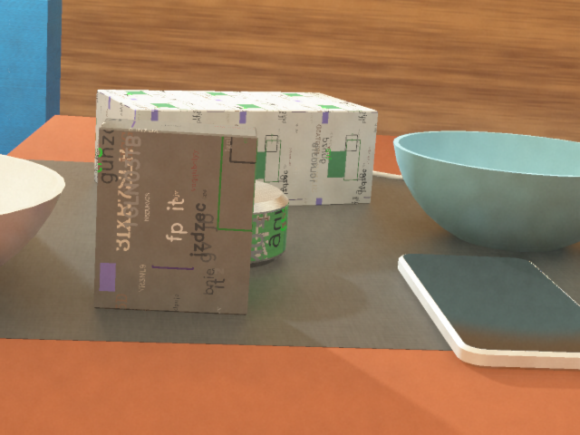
farther object (point (x=362, y=231) | the phone at (x=497, y=311)) - point (x=362, y=231)
camera-to-point (x=103, y=271) distance - 0.505m
the phone at (x=497, y=311) to the box at (x=174, y=217) straight line - 0.154m
the box at (x=174, y=217) depth value - 0.501m
lens-to-bowl at (x=496, y=194) distance - 0.624m
point (x=243, y=93) range from camera - 0.797m
distance between point (x=103, y=271) and point (x=429, y=297) - 0.153m
line length the bowl at (x=496, y=194) to point (x=505, y=166) - 0.137m
